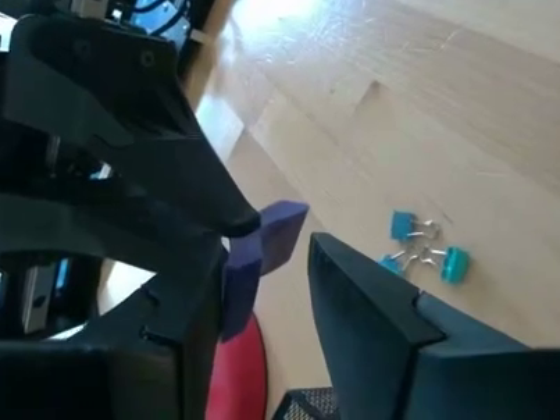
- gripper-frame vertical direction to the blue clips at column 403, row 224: down
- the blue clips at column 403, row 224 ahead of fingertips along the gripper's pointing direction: 121 mm
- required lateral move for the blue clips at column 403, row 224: right
